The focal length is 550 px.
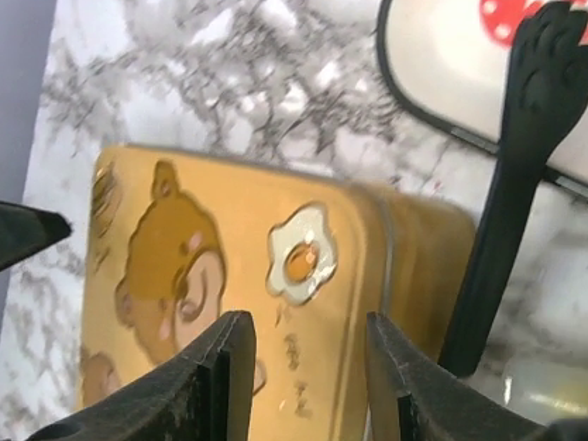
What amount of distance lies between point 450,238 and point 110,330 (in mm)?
175

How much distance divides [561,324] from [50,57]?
0.485 m

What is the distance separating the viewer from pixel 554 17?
15.7cm

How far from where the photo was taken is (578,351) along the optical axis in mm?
181

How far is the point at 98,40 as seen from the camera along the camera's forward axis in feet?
1.469

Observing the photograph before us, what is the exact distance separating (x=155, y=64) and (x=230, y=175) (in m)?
0.210

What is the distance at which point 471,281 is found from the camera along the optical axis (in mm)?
175

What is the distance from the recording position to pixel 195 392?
90mm

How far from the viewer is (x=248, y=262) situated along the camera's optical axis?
0.655ft

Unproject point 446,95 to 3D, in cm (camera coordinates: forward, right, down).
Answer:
(21.5, 5.9, -4.9)

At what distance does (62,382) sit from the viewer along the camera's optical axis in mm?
454

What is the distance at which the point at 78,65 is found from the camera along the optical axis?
46.9 centimetres

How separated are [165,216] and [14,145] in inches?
15.54

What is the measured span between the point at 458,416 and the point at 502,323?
140 mm

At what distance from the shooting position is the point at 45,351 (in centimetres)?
48.1

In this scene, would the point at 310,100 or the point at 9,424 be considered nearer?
the point at 310,100

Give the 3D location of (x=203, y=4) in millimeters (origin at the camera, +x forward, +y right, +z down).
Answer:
(351, -55, -133)

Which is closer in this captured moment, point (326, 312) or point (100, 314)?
point (326, 312)

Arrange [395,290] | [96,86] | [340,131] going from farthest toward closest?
[96,86], [340,131], [395,290]

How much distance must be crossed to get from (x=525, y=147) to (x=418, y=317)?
0.064m

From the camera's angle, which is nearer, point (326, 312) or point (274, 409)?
point (326, 312)

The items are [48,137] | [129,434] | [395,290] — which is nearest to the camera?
[129,434]

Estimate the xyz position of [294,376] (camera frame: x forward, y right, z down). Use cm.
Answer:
(18.4, 0.0, 5.3)
